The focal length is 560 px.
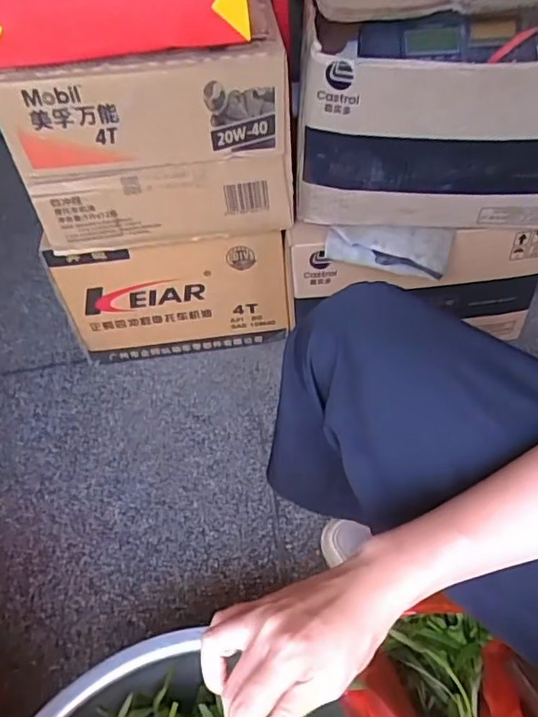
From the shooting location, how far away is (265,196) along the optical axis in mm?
793

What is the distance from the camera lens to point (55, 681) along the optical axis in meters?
0.668

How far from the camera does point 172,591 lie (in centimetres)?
73.6

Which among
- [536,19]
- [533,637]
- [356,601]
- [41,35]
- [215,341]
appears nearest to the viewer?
[356,601]

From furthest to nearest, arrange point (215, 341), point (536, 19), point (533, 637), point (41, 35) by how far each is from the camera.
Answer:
point (215, 341), point (536, 19), point (41, 35), point (533, 637)

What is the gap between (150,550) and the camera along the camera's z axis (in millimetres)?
775

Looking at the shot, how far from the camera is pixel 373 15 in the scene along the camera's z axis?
0.736 metres

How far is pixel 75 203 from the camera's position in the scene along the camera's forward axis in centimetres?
77.4

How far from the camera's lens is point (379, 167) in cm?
72.4

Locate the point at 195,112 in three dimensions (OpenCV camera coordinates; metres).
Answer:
(-0.088, -0.297, 0.708)

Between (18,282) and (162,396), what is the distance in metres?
0.450

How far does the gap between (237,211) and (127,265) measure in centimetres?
19.7

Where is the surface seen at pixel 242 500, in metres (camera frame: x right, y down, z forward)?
(-0.038, 0.207, 0.814)

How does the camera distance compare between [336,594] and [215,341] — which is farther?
[215,341]

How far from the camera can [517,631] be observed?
42.5 cm

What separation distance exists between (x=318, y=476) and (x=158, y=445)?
40.7 cm

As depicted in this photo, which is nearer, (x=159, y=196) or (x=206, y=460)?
(x=159, y=196)

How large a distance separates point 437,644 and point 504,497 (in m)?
0.271

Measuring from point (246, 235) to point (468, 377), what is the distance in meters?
0.521

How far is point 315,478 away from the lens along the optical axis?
0.560 metres

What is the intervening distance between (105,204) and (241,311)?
0.287 meters

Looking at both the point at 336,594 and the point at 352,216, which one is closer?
the point at 336,594

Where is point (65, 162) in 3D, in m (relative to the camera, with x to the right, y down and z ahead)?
(-0.251, -0.242, 0.733)
